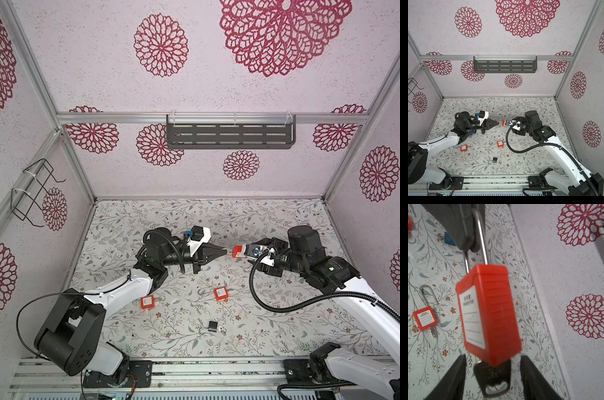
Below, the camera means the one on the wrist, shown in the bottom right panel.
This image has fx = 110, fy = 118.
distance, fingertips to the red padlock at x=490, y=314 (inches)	2
